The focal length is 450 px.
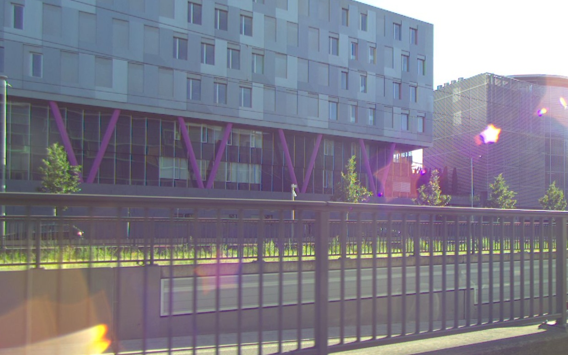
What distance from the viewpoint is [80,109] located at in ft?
144

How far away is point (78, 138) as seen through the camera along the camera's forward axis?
43.7 m

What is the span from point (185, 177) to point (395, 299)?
37.8 m

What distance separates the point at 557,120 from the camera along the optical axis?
70401 mm

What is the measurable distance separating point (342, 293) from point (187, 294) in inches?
159

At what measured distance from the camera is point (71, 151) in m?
42.7

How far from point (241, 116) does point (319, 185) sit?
12.3m

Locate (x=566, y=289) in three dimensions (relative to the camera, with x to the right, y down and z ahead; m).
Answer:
(2.57, 0.98, 3.79)

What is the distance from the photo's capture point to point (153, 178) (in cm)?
4638

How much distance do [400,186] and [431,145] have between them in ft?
57.0

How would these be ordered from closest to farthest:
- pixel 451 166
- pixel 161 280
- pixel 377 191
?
pixel 161 280, pixel 377 191, pixel 451 166

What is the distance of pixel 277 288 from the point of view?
10925 millimetres

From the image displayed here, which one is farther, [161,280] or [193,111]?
[193,111]

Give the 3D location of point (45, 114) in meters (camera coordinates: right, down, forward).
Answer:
(-20.82, -5.17, 42.77)

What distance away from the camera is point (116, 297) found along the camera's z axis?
950 centimetres

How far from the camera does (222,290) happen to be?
407 inches

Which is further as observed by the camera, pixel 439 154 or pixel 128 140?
pixel 439 154

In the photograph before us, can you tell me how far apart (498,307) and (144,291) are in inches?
439

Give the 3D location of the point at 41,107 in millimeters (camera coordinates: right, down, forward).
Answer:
(-21118, -5773, 42779)

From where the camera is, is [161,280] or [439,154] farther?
[439,154]

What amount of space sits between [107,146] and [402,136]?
114 feet

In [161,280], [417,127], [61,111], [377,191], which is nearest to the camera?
[161,280]

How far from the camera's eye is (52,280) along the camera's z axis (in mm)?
9068
